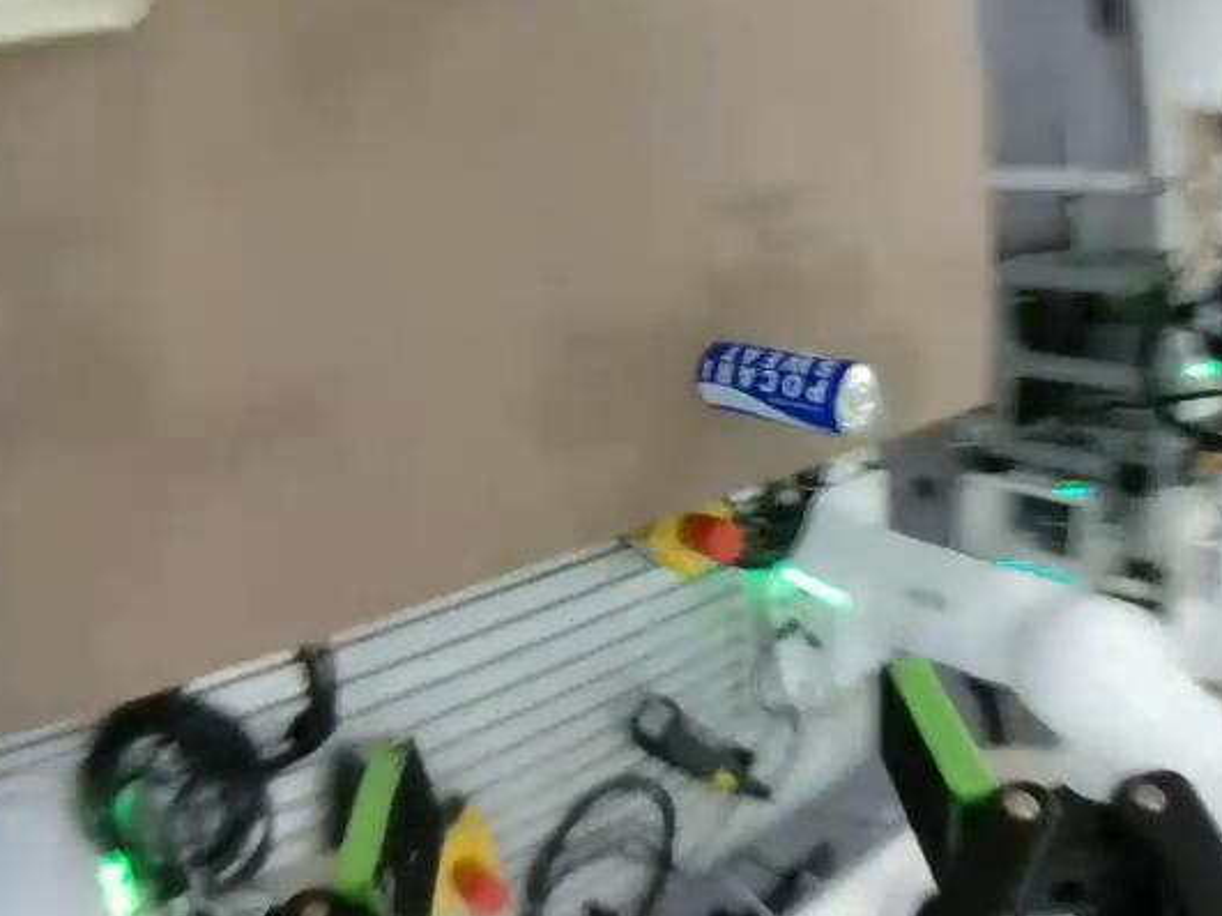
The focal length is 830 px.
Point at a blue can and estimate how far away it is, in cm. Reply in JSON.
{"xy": [811, 392], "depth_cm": 55.8}
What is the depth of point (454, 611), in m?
0.69
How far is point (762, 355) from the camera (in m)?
0.59
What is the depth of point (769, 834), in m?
1.11
